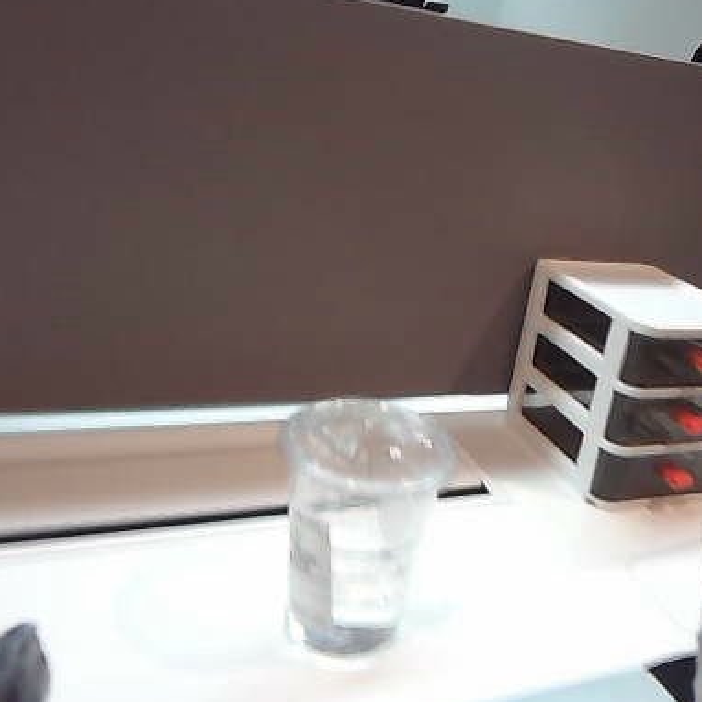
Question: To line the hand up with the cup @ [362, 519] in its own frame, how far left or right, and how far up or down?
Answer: Left 1.4 inches / down 8.3 inches.

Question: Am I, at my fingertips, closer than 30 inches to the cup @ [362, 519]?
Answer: Yes.

